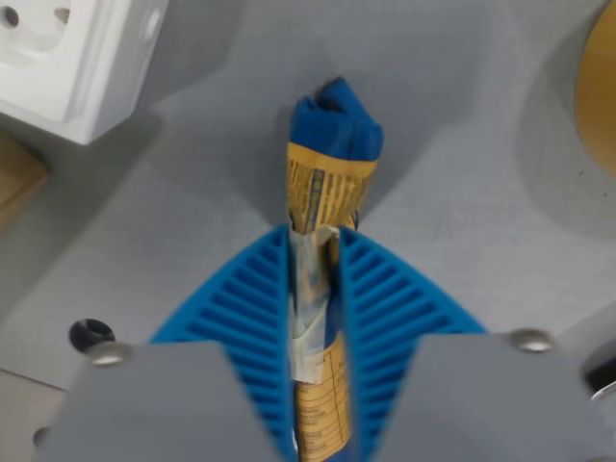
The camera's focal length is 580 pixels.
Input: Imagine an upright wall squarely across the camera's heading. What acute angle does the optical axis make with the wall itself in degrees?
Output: around 25 deg
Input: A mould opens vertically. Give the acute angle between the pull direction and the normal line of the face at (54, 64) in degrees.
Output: around 10 deg
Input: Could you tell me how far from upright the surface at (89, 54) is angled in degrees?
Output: around 66 deg
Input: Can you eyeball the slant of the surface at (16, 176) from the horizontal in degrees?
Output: around 90 deg
